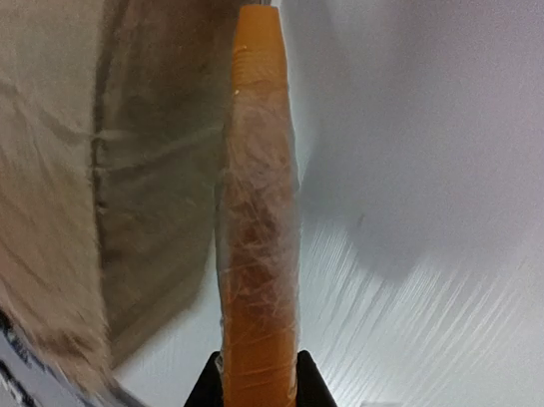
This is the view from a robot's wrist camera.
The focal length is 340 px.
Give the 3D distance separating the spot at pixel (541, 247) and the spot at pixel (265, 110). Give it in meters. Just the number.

0.103

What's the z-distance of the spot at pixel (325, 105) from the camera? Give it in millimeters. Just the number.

110

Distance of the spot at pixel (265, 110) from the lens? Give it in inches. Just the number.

2.7

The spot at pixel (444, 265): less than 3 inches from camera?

No.

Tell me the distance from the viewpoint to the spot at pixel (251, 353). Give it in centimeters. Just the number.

6.4

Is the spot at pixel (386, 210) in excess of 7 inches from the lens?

No.

